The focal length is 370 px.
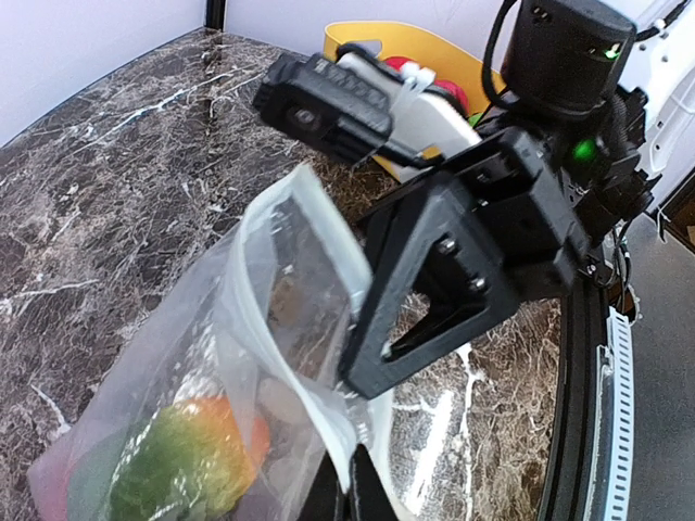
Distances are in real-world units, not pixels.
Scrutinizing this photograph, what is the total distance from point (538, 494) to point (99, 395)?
0.356 metres

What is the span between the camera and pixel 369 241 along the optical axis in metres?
0.158

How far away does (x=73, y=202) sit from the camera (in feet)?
1.016

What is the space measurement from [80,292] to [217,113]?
282 millimetres

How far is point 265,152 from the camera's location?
40.7 cm

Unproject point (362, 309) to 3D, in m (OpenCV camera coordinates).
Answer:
(0.009, 0.017, 0.136)

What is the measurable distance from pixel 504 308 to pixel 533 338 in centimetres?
24.1

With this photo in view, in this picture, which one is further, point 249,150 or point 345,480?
point 249,150

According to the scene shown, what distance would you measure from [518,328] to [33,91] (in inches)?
26.66

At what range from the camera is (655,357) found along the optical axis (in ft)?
1.175

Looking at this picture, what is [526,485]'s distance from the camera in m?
0.247

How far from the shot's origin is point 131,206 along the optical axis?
1.061 ft

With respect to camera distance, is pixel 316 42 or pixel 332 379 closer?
pixel 332 379

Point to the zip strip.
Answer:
[293,371]

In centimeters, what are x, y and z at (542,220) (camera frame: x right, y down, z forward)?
(7.5, -1.5, 12.3)

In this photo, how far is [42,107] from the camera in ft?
1.269

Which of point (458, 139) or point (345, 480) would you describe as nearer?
point (345, 480)

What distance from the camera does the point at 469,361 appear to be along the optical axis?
30.7 cm
